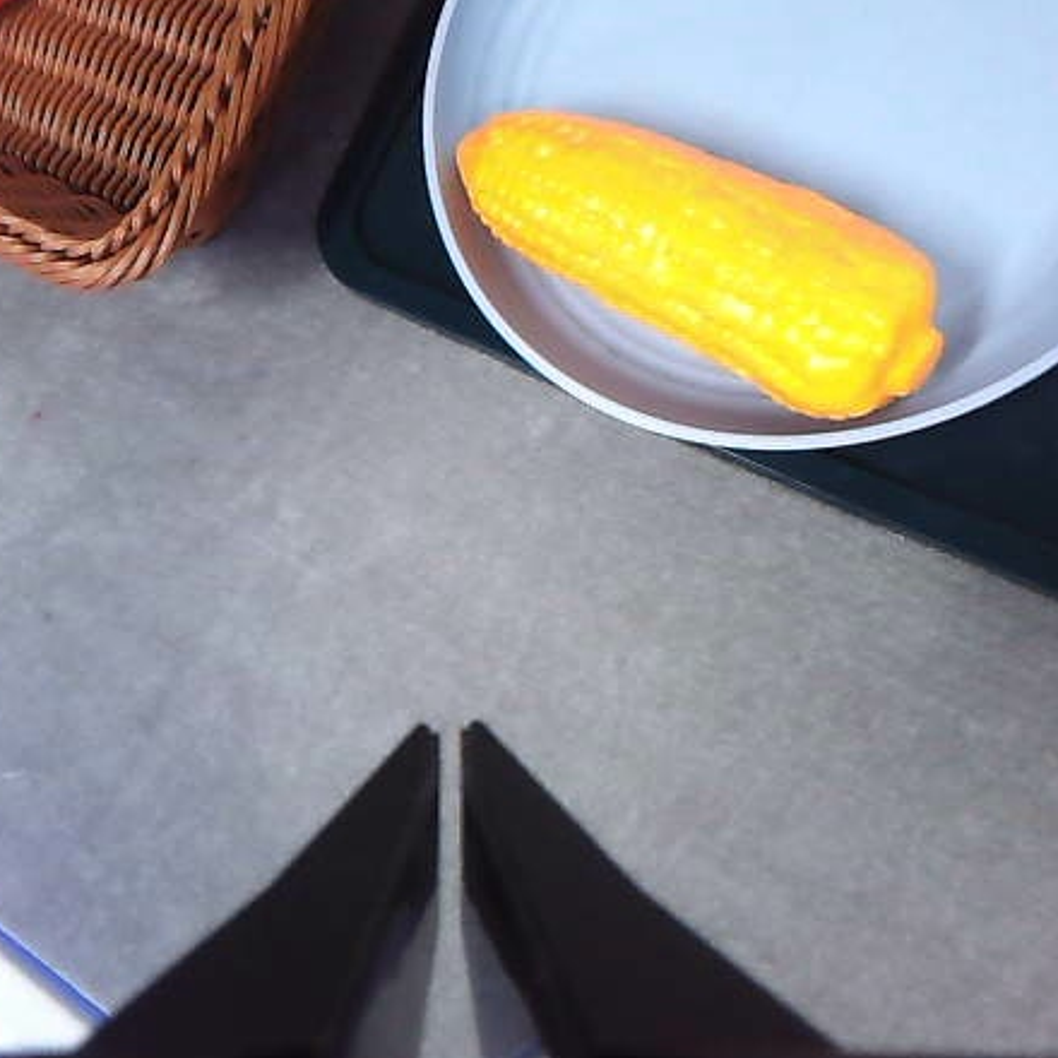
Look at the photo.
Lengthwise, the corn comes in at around 13.5cm.
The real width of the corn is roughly 4.6cm.
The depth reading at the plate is 32.4cm.
